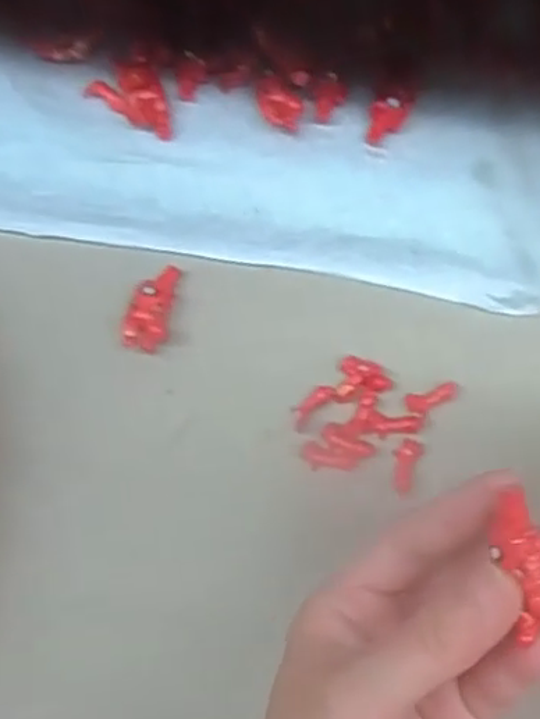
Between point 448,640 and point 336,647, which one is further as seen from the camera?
point 336,647

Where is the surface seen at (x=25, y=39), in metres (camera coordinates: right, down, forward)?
(-0.105, -0.139, 0.394)

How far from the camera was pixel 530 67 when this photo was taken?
36.0 cm

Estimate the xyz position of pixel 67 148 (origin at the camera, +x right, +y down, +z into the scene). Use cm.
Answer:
(-8.6, -9.1, 38.3)

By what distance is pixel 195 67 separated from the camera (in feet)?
1.239

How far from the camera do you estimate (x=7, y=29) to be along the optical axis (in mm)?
396

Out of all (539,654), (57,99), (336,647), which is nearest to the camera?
(539,654)

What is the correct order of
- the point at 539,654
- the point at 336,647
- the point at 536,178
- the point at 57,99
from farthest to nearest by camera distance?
the point at 57,99 → the point at 536,178 → the point at 336,647 → the point at 539,654

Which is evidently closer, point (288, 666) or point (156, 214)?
point (288, 666)

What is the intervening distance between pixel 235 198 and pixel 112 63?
0.080 metres

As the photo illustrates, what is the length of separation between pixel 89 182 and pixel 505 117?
18.2 centimetres

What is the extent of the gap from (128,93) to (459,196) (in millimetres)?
148

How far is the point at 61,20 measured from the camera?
0.387m

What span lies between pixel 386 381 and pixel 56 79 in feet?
0.644

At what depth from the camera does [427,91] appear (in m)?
0.363

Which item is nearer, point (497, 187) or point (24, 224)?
point (497, 187)

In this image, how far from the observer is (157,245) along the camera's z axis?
1.237 feet

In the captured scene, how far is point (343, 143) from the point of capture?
14.42 inches

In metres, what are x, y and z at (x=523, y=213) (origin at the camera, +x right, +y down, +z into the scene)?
(0.108, -0.062, 0.347)

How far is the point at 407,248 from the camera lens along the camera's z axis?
356mm

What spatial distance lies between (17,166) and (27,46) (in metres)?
0.053

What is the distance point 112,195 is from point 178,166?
0.032 metres

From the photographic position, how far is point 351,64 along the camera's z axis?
363 mm
